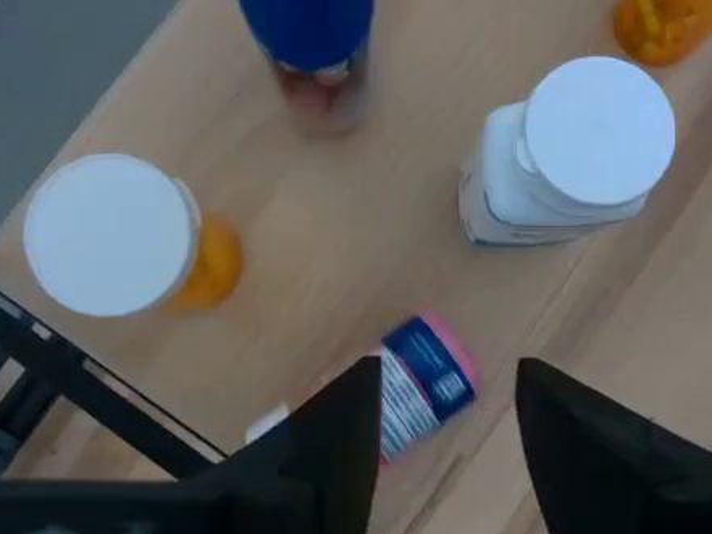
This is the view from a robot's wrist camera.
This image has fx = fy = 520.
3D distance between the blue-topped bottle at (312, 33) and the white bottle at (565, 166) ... 8 centimetres
